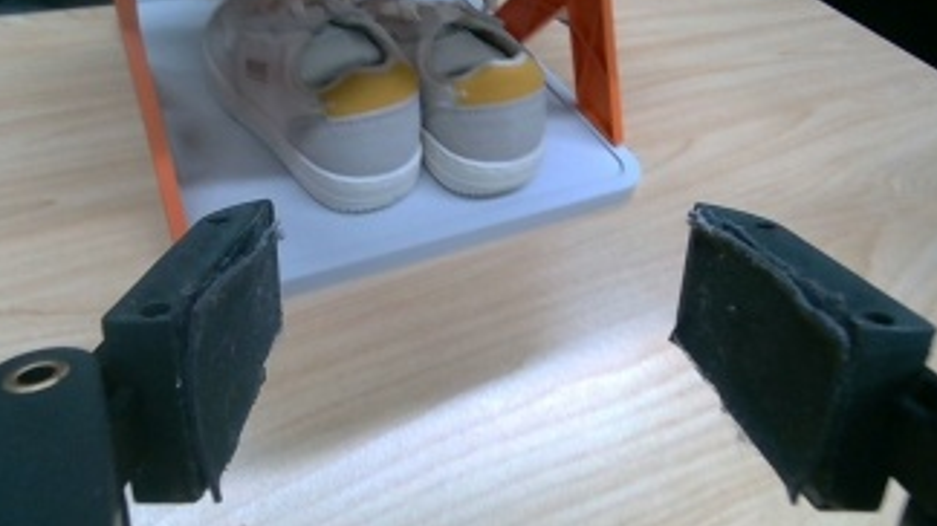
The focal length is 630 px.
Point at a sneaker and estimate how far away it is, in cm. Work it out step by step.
Pixel: (310, 70)
Edge pixels: (268, 143), (382, 32)
Size in pixels = √((382 - 268)² + (143 - 32)²) = 159 px
Real size ≈ 7.6 cm
Depth = focal length × real size / size in pixels = 630 × 7.6 / 159 = 30.1 cm
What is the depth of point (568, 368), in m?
0.26
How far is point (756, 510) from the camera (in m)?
0.23
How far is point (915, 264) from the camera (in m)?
0.33
